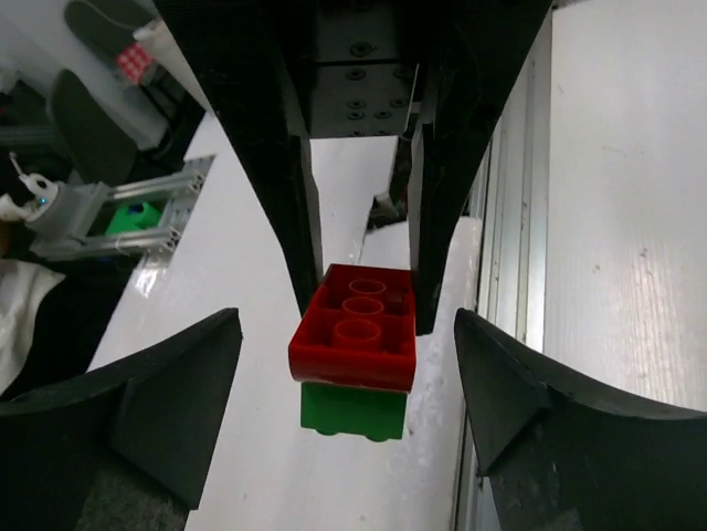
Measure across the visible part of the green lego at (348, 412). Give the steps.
Actual size ~ 3.0 cm
Endpoints: (300, 407), (404, 419)
Size in pixels = sqrt((404 - 300)**2 + (419 - 407)**2) = 105 px
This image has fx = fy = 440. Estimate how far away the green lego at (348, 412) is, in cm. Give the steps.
Depth = focal length * actual size / size in pixels = 440 * 3.0 / 105 = 12.6 cm
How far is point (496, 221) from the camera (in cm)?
48.0
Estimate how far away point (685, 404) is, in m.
0.325
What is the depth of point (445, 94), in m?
0.107
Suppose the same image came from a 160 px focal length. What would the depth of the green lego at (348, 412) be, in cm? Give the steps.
Depth = focal length * actual size / size in pixels = 160 * 3.0 / 105 = 4.6 cm
